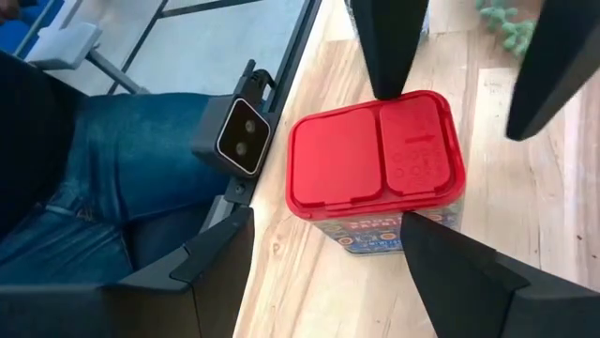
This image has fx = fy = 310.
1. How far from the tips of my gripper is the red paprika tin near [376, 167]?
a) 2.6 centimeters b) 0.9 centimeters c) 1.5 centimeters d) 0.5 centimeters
a)
